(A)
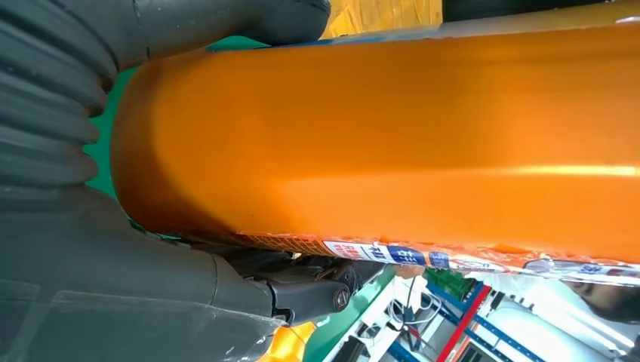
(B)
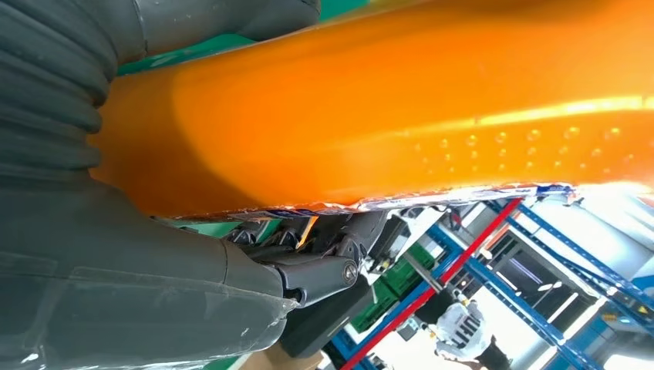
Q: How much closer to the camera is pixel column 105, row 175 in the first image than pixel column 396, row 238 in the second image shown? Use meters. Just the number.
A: 0.660
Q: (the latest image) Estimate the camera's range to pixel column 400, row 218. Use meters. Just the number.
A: 0.890
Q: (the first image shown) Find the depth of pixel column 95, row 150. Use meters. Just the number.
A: 0.223
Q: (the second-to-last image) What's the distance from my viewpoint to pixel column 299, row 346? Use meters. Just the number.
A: 0.465
